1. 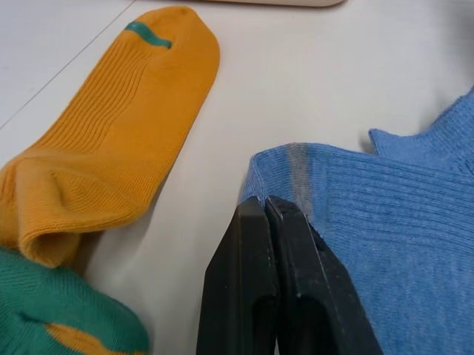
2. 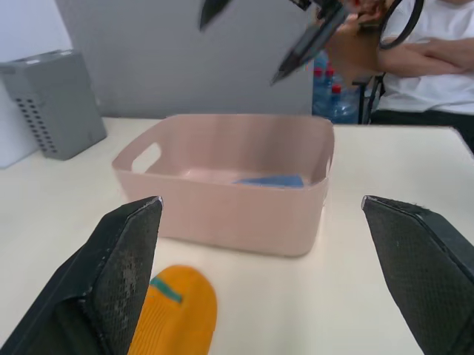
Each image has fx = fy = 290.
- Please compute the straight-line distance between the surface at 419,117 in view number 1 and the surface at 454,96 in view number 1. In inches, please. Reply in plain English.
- roughly 1.2 inches
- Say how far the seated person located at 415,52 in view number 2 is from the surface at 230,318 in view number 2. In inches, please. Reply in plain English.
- I'd say 38.1 inches.
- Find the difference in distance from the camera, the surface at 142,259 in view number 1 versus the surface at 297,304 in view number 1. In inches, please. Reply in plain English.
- About 2.3 inches further away.
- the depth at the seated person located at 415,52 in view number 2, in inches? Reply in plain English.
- Estimated at 34.6 inches.
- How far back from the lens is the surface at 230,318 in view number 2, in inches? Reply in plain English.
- Roughly 9.9 inches from the viewpoint.
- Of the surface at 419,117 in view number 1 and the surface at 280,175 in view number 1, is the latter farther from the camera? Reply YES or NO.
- NO
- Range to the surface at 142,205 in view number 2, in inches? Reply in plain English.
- Its depth is about 3.3 inches.
